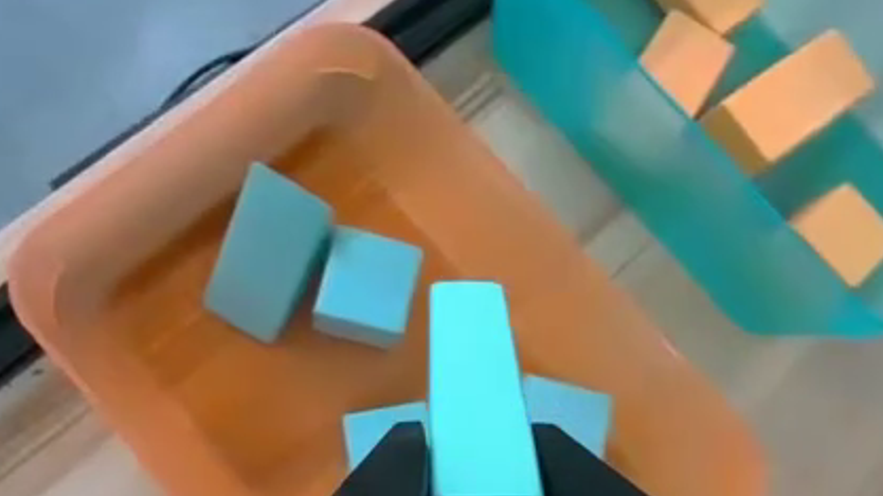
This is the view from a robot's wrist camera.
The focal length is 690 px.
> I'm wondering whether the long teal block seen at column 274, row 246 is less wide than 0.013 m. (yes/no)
No.
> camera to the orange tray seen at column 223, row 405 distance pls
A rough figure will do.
0.24 m.
